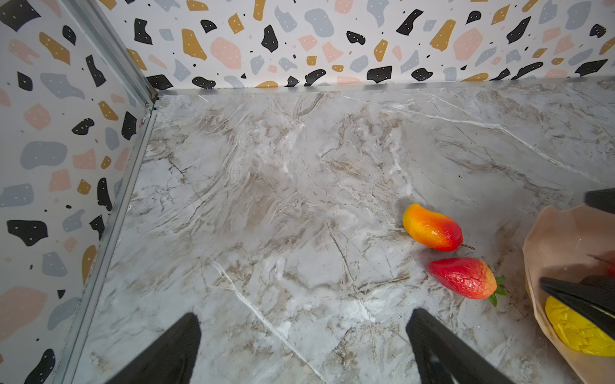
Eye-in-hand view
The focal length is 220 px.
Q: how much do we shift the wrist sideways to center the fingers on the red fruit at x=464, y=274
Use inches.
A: right 8.0
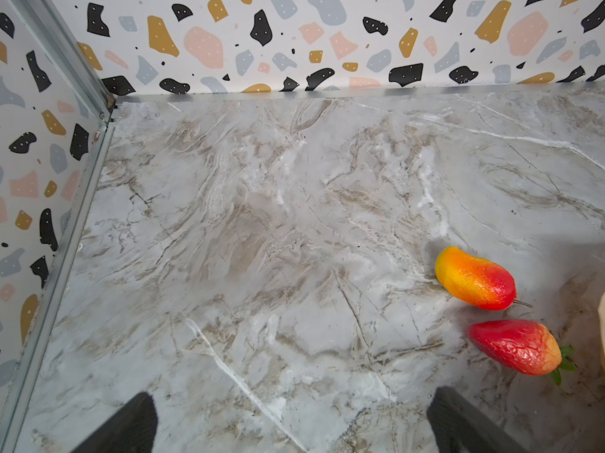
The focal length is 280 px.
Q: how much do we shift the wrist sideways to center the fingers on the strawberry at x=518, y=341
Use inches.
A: right 8.4
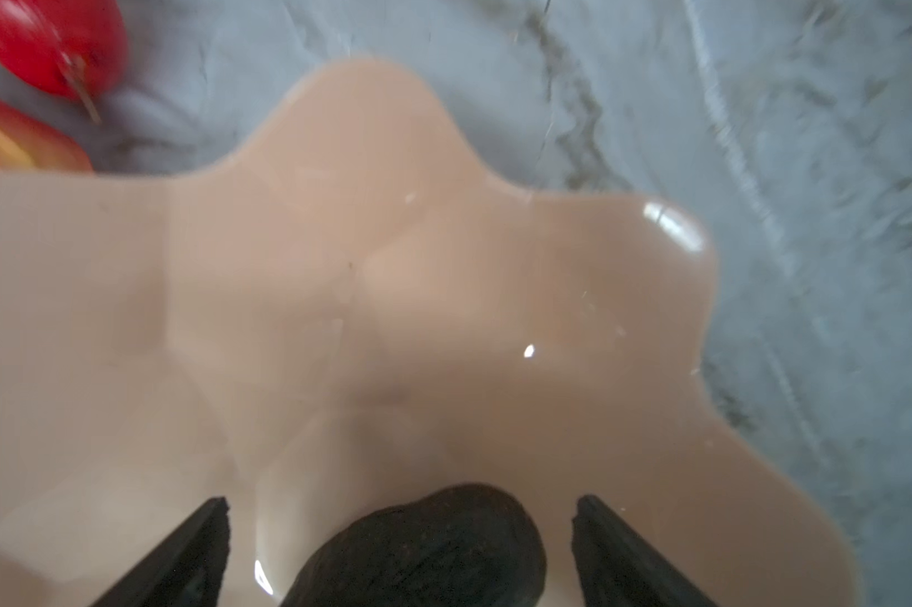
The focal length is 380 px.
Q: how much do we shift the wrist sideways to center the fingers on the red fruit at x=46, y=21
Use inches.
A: left 4.2
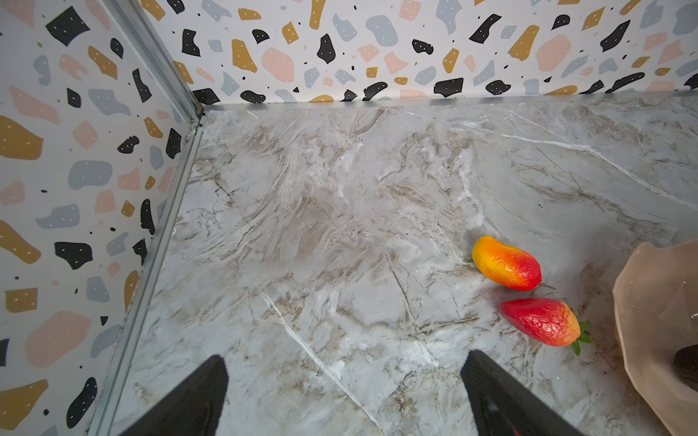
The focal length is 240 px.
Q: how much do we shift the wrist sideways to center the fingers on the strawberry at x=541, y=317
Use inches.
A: right 8.6
